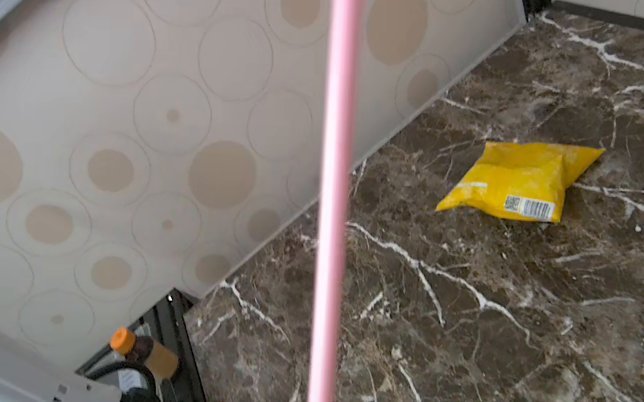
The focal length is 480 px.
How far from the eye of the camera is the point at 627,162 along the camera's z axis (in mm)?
513

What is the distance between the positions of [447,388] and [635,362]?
0.512 feet

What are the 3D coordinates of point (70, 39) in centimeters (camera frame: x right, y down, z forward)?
(-29.9, -17.5, 58.6)

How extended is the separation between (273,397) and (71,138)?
1.333ft

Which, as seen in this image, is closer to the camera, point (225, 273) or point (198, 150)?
point (198, 150)

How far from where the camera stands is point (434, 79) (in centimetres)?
81.6

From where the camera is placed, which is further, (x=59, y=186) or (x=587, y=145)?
(x=59, y=186)

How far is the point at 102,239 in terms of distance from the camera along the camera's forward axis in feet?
2.287

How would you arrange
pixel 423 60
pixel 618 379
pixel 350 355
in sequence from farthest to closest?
pixel 423 60 → pixel 350 355 → pixel 618 379

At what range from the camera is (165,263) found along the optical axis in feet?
2.477

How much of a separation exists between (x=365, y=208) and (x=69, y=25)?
419 mm

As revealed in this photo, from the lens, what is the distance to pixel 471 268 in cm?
52.1

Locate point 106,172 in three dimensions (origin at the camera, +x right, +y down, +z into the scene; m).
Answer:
(-0.298, -0.034, 0.661)

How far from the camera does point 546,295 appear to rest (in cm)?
45.9

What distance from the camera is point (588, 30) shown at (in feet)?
2.234

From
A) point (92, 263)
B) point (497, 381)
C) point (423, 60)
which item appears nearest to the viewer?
point (497, 381)

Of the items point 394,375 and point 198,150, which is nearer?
point 394,375

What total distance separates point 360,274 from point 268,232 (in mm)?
257

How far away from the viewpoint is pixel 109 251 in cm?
70.9

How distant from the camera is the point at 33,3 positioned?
55.8cm

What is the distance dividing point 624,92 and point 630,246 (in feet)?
0.695

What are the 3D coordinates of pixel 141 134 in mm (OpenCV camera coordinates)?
(-248, -81, 661)

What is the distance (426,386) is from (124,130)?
491mm
